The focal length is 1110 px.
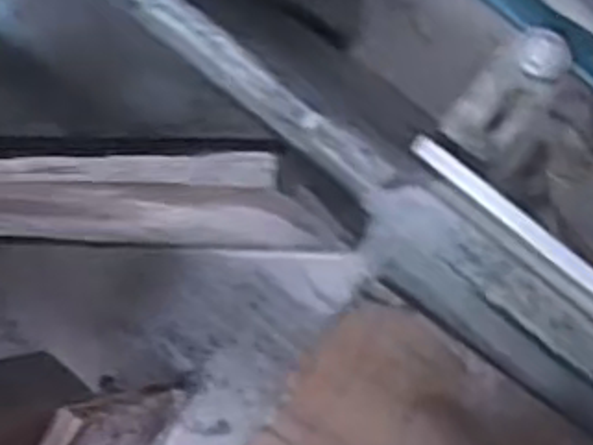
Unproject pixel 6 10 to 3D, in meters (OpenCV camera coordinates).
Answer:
(-0.336, -0.245, 1.279)

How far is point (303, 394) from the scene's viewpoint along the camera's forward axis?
3.784 feet

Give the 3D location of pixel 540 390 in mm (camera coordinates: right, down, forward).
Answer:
(252, 175, 1151)

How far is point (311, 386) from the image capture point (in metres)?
1.15

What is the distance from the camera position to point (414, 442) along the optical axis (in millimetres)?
1150

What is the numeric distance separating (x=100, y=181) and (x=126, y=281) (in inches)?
24.36

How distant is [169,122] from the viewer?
4.070 feet

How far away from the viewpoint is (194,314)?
1.22 m

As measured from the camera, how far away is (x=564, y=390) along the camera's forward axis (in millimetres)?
1150

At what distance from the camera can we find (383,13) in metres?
1.22

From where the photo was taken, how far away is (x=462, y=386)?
115.6 cm

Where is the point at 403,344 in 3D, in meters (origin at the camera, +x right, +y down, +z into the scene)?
(0.111, 0.128, 1.155)

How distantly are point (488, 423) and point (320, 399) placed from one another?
17.7 centimetres

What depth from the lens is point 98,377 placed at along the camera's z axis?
1227mm
